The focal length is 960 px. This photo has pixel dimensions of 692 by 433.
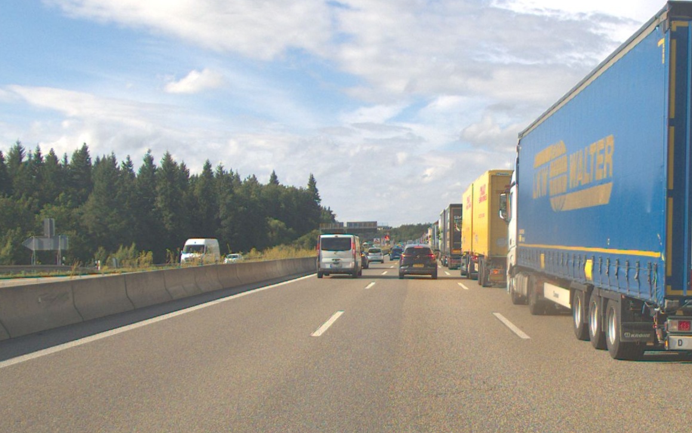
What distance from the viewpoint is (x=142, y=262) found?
2643cm

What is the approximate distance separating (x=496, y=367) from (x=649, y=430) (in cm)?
422

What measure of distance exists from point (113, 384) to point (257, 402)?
218cm

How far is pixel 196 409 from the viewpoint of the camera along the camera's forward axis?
9258mm

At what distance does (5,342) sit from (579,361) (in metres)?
9.11

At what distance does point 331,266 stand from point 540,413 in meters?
35.7

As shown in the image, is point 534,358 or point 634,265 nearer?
point 634,265

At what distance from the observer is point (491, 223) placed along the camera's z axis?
33.1m

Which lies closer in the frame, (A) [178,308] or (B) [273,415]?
(B) [273,415]

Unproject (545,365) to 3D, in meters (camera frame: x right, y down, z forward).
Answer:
(2.58, 1.84, 12.27)

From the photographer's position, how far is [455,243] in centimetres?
5994

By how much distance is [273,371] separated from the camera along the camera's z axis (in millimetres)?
11882

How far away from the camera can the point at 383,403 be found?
9.31m

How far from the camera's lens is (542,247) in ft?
64.4

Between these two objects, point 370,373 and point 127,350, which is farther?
point 127,350

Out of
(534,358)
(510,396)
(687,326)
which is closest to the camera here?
(510,396)

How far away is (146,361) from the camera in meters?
13.2

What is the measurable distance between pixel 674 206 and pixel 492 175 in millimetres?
23396

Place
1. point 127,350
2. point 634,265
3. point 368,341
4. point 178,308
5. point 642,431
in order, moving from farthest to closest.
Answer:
point 178,308
point 368,341
point 127,350
point 634,265
point 642,431

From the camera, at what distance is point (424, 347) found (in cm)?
1439

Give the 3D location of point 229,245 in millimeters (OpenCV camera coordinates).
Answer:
(-4485, 1086, 37872)

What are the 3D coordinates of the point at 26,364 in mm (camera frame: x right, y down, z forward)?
(-4203, 1864, 13111)

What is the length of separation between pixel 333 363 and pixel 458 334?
14.4 feet
